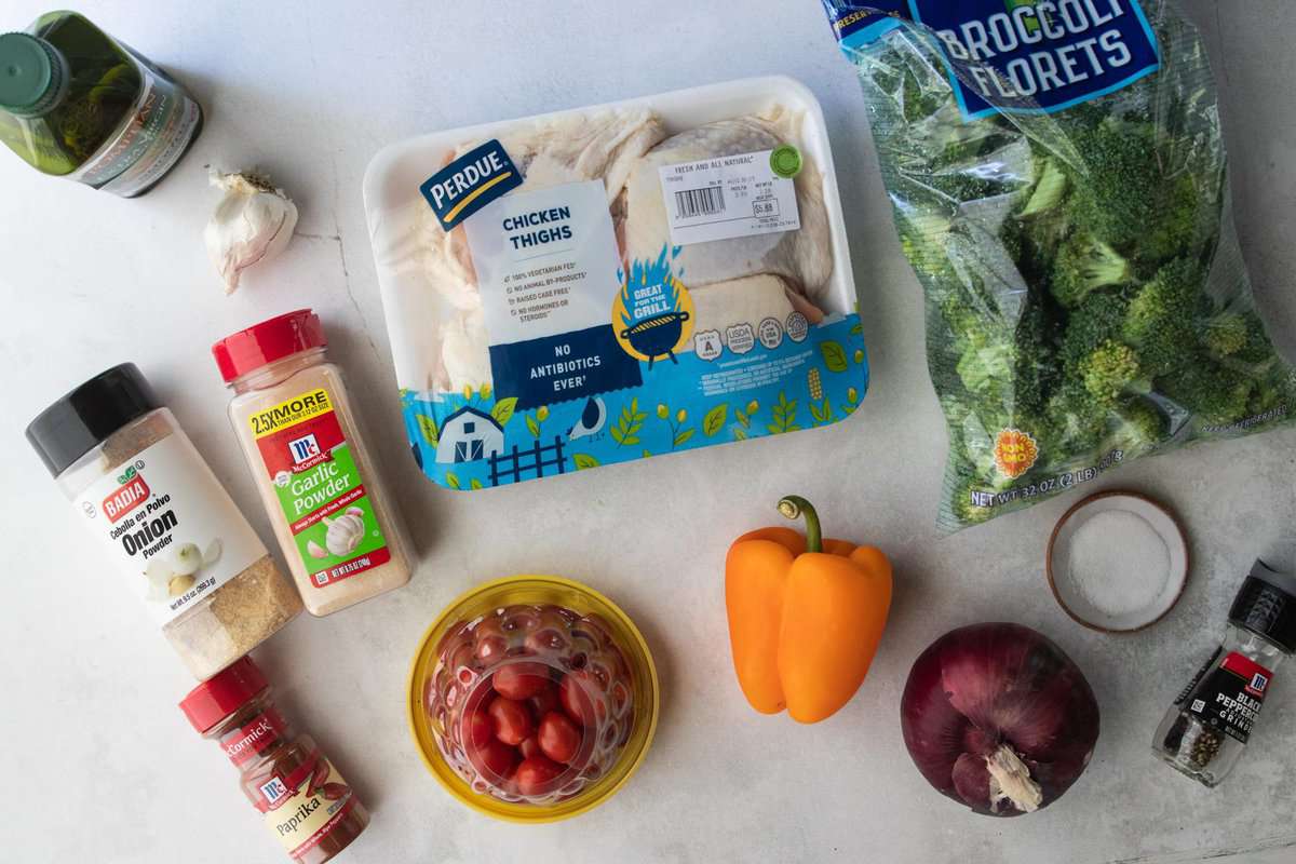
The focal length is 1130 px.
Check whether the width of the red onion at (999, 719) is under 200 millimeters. yes
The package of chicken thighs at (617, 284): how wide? 240 millimeters
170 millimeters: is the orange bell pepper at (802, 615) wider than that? no
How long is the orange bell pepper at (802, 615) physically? 116 millimeters
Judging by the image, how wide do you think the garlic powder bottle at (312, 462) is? 57 millimeters
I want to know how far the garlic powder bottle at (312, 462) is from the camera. 577 millimeters
